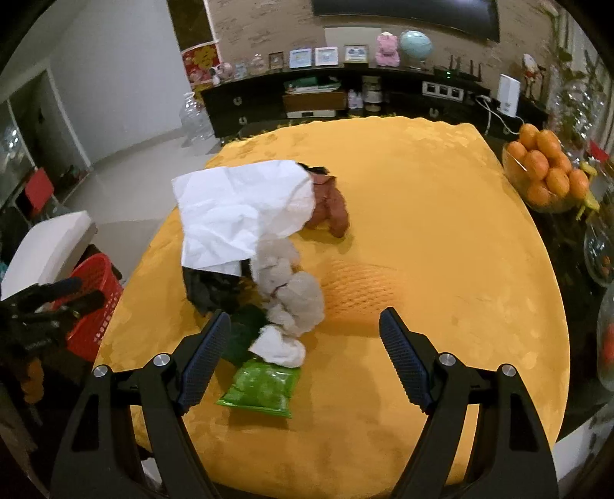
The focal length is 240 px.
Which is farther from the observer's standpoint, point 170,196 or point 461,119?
point 170,196

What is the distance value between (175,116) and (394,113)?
1905 millimetres

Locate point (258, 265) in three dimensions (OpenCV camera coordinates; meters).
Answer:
(-0.039, 0.010, 0.192)

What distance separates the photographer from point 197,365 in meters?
0.074

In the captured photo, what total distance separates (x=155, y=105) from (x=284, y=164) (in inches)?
95.93

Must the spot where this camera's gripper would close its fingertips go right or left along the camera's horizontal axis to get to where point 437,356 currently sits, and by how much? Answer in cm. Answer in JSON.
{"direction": "right", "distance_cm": 4.6}

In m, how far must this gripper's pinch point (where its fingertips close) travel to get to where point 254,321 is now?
0.078

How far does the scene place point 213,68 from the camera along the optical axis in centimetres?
105.6

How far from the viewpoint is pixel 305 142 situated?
44.0cm

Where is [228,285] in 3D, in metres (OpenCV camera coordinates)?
(-0.073, 0.031, 0.215)

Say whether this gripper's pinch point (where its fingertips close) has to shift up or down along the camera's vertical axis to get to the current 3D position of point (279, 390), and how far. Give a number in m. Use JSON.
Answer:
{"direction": "down", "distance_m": 0.072}

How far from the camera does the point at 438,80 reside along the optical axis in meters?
0.819

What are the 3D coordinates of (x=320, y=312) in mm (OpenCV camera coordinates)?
(12, 49, 188)

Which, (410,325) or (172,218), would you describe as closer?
(410,325)

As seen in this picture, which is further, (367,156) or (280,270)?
(367,156)

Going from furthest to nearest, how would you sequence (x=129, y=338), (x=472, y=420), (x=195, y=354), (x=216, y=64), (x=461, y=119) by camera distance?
1. (x=216, y=64)
2. (x=461, y=119)
3. (x=129, y=338)
4. (x=472, y=420)
5. (x=195, y=354)

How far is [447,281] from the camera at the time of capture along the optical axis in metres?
0.216

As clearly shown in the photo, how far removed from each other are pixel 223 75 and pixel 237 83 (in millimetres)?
191

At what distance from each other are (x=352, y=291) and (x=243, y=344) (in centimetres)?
10.4

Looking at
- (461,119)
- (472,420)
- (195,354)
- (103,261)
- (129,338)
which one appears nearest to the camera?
(195,354)

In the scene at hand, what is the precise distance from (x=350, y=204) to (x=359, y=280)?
0.131 m

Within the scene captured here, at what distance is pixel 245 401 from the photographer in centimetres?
15.3

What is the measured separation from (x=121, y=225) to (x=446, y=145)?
1.559 metres

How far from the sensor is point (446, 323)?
19.0cm

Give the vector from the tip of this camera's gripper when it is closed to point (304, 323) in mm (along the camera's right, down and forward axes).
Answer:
(-2, 20, 54)

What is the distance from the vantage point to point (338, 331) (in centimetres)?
20.4

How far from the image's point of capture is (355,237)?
0.271m
